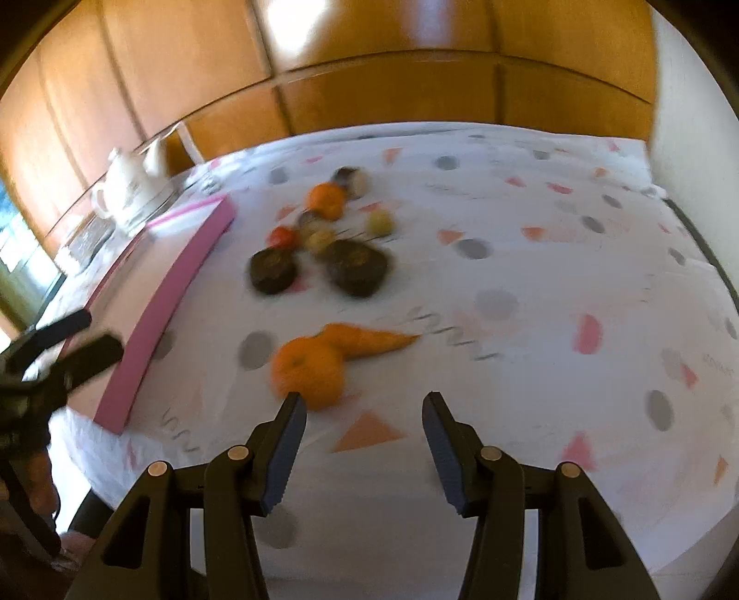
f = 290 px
Which is further off, the small red fruit at (284, 237) or point (174, 345)?
Answer: small red fruit at (284, 237)
How far away from the viewer does the orange at (310, 369) sit (meters)? Leave out the unit.
Answer: 0.134
Point (482, 204) or the carrot at (370, 342), farther from camera?
Answer: point (482, 204)
How far is point (422, 168) from where the picture was taken (meters)? Leave out the unit.
Answer: 0.319
From this vantage point, how far off is the pink box wall at (176, 296) (meters)? Leave out the unit.
Answer: 0.225
What distance is point (357, 513) from the camera at (meters)? Leave out the unit.
Answer: 0.115
